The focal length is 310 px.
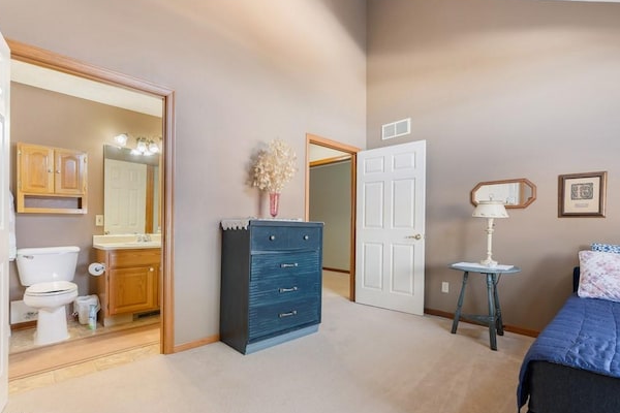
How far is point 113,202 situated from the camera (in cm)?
358

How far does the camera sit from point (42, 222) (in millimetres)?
3104

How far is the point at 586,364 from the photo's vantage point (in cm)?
115

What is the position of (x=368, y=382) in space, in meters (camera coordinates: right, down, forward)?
(0.37, 1.13, 1.95)

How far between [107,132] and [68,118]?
0.38 meters

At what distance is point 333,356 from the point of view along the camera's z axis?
2.33 metres

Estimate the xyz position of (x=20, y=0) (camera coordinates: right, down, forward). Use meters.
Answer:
(-1.67, -1.19, 1.78)

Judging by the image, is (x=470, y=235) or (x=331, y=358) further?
(x=470, y=235)

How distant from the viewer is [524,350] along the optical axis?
8.26ft

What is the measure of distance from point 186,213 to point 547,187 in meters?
3.19

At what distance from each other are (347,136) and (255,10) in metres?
1.71

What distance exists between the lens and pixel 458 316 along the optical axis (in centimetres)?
285

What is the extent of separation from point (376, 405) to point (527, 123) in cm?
284

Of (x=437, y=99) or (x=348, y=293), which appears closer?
(x=437, y=99)

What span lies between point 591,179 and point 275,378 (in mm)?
3007

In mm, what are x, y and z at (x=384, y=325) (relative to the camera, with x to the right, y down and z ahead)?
(752, 1202, 3085)

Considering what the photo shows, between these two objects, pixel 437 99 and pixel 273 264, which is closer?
pixel 273 264

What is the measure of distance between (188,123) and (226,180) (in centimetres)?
55

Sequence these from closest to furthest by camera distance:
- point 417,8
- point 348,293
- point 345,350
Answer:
point 345,350
point 417,8
point 348,293

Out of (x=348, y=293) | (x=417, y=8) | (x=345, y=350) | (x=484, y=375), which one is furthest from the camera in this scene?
(x=348, y=293)

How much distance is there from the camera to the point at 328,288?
196 inches

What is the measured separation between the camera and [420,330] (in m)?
2.96

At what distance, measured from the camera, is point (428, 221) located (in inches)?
141
